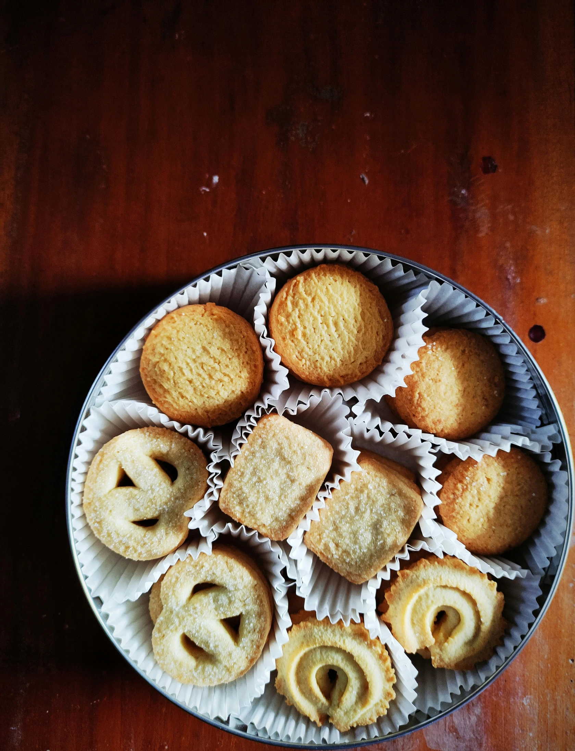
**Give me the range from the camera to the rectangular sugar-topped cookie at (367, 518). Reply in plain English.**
Along the camera's viewing axis, the rectangular sugar-topped cookie at (367, 518) is 26.3 cm out.

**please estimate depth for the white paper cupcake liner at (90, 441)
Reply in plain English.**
Measured from the camera, the white paper cupcake liner at (90, 441) is 26.9 cm away.

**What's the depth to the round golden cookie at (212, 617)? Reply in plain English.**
The depth of the round golden cookie at (212, 617) is 26.4 cm.

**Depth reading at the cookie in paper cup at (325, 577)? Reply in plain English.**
In this image, the depth of the cookie in paper cup at (325, 577) is roughly 27.9 cm.

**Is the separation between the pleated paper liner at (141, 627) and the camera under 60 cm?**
Yep

